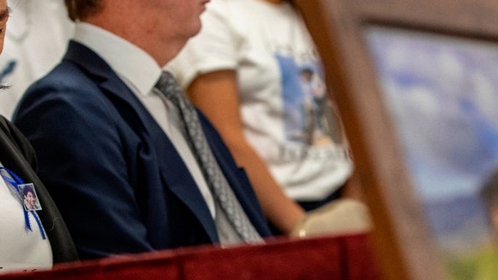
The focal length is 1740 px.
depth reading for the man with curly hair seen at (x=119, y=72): 3.2 m.
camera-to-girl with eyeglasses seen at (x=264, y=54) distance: 3.8 m.
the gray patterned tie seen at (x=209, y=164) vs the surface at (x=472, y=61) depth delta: 1.1 m.
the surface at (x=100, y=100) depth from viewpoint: 3.0 m.
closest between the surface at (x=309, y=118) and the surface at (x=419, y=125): The surface at (x=419, y=125).
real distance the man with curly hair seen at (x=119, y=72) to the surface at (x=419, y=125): 1.3 m.
